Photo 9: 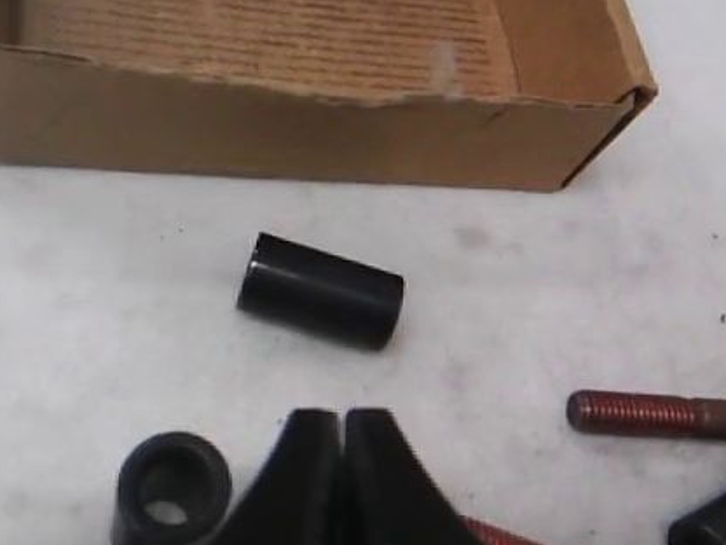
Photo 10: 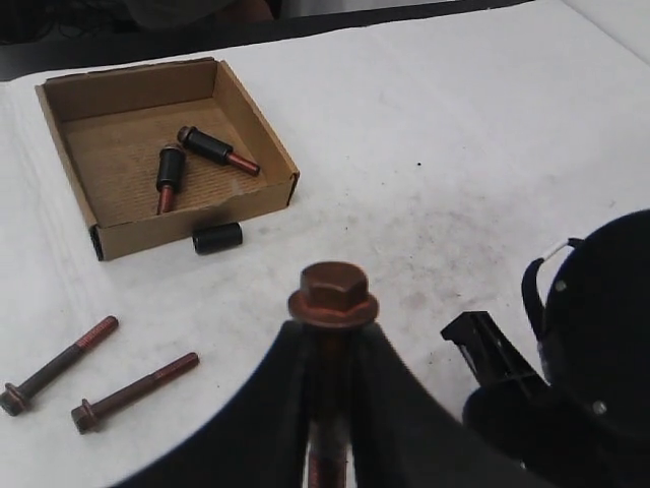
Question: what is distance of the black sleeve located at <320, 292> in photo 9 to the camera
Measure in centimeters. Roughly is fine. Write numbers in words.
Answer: Eighteen centimetres.

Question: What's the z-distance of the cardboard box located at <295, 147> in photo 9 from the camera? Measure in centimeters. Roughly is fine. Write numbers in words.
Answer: Twenty centimetres.

